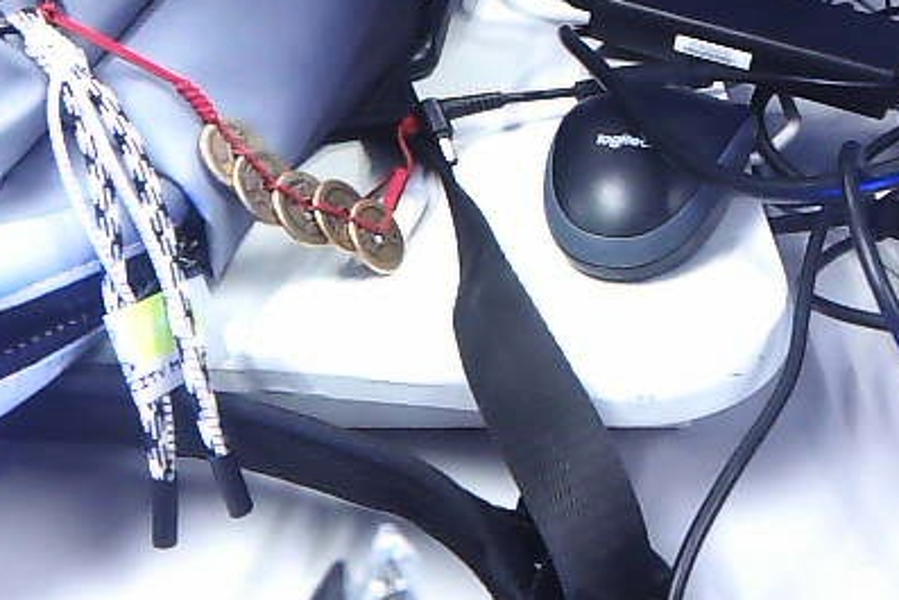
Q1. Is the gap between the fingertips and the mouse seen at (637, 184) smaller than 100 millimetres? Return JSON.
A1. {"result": false}

